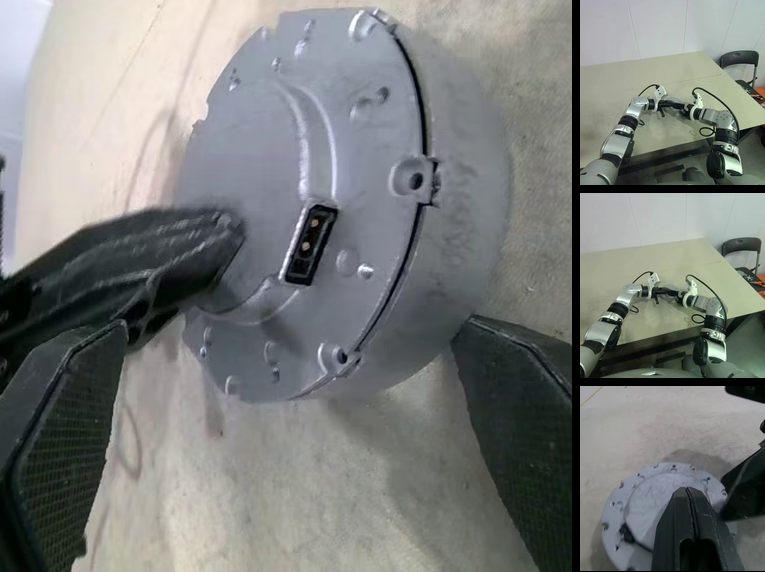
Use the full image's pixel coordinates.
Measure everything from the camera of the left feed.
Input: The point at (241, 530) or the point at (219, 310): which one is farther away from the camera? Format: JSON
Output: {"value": "point at (241, 530)"}
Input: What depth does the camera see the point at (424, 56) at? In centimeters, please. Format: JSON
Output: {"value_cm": 8.7}
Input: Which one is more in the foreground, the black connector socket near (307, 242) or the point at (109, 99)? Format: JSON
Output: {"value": "black connector socket near (307, 242)"}
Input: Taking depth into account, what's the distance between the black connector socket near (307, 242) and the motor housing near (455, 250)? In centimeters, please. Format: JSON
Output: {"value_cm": 2.7}
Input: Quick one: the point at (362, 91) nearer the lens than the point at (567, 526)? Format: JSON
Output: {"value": false}
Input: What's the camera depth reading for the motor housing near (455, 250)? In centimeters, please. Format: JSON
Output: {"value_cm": 8.6}
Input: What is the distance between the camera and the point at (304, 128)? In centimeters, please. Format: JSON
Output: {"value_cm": 9.7}
